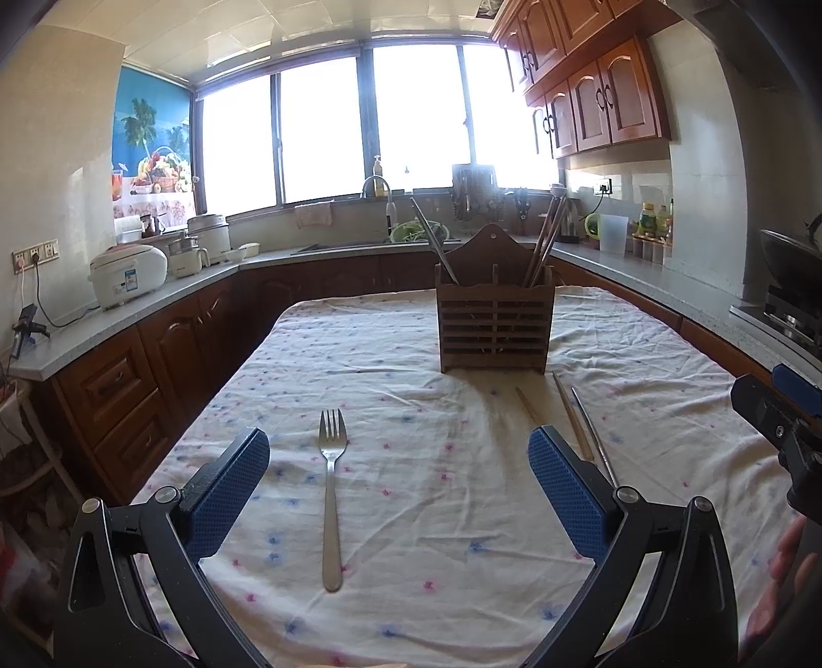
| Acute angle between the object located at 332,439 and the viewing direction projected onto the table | 6° |
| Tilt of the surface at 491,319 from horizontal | 86° |
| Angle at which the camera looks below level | 23° |
